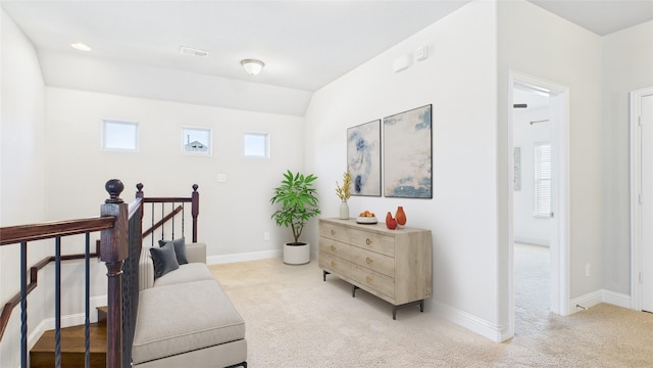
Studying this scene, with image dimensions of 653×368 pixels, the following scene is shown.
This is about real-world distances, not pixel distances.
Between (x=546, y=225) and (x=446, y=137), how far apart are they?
487 cm

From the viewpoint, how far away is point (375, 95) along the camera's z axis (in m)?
4.07

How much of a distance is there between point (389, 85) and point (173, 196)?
141 inches

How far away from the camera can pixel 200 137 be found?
17.4 feet

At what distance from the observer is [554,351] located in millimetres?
2443

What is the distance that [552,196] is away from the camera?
3225 millimetres

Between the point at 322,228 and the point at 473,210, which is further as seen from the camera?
the point at 322,228

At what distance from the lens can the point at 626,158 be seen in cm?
334

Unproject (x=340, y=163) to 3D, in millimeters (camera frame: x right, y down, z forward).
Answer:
(210, -319, 4949)

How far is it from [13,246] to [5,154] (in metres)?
0.95

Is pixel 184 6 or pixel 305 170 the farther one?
pixel 305 170

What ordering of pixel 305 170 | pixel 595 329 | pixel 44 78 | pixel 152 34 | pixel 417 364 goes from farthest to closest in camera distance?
1. pixel 305 170
2. pixel 44 78
3. pixel 152 34
4. pixel 595 329
5. pixel 417 364

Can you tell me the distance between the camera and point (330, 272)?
13.5 ft

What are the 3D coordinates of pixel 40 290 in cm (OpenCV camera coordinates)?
(-323, 120, 366)

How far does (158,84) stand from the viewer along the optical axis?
15.5 ft

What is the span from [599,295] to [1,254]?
5.88 metres

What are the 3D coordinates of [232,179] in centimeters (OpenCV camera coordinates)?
(-159, -8, 545)

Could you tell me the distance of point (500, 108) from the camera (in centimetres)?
267

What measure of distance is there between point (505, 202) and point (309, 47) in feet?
8.85

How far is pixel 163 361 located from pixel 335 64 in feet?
12.4

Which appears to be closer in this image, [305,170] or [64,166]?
[64,166]

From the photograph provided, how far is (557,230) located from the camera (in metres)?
3.15

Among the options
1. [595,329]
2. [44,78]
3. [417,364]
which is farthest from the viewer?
[44,78]
